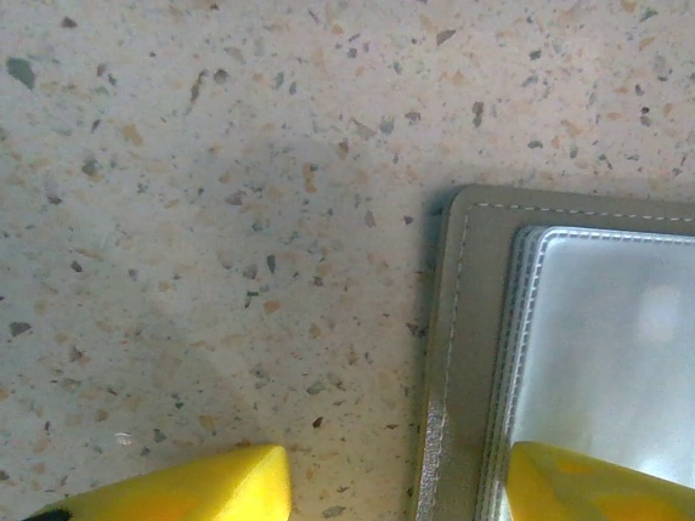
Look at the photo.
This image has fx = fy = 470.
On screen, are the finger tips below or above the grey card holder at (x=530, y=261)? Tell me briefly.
The finger tips appear below the grey card holder at (x=530, y=261) in the photo.
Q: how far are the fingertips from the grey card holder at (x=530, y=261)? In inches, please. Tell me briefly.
The distance from the fingertips to the grey card holder at (x=530, y=261) is 2 inches.
